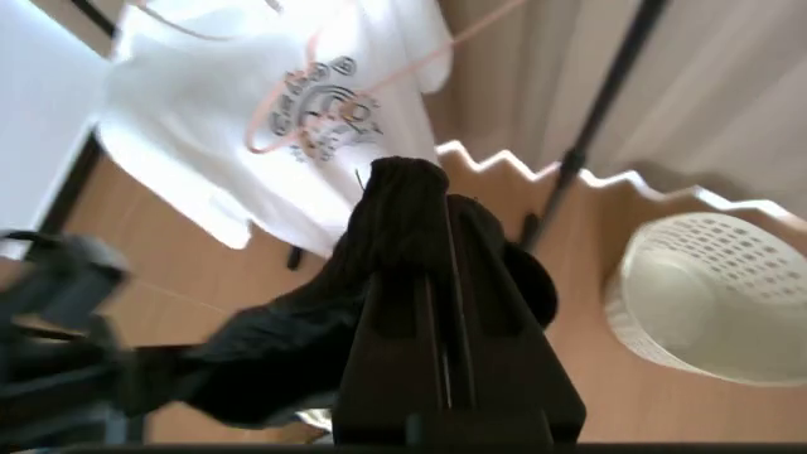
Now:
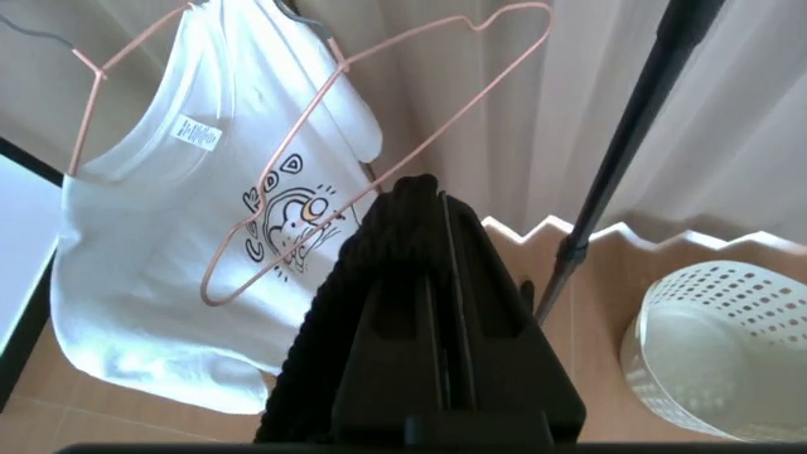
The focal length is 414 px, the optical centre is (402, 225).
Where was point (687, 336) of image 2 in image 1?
[670, 283]
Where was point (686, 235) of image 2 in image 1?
[694, 190]
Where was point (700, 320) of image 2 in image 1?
[685, 271]
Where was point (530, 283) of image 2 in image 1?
[533, 215]
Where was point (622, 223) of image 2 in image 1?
[633, 172]
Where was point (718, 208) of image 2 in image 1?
[728, 167]
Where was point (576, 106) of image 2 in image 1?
[612, 42]
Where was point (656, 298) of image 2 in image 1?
[648, 243]
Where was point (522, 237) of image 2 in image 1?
[534, 174]
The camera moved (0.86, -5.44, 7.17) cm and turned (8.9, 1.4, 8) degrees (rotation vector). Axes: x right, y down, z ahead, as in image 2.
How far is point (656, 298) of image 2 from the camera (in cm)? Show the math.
In image 1: (648, 243)
Lens distortion: small
Without the rotation = (648, 243) rotated by (-8.9, -1.4, -8) degrees = (642, 273)
Shift in y = 273 - 298 = -25 px
Pixels from centre = 273 - 225 = 48 px
Depth = (focal length * move down - pixels from centre * move ahead) / shift = (414 * (-5.44) - 48 * 7.17) / (-25) = (-2252.16 - 344.16) / (-25) = -2596.32 / (-25) = 103.9 cm
